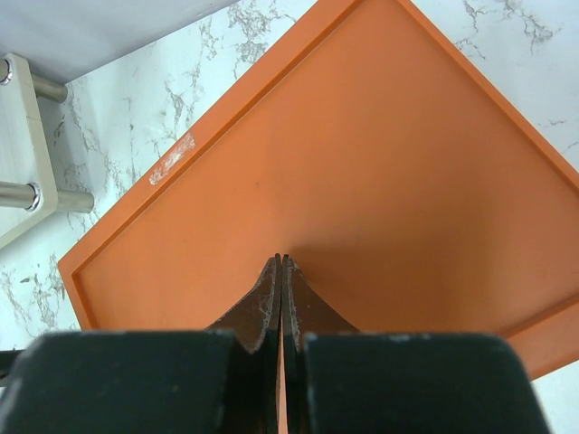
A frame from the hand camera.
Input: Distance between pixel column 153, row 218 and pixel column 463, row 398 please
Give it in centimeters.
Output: 18.3
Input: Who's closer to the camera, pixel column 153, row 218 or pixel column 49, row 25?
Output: pixel column 153, row 218
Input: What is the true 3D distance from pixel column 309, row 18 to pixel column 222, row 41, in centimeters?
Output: 23.6
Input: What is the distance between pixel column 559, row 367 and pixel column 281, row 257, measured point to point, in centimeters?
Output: 10.8
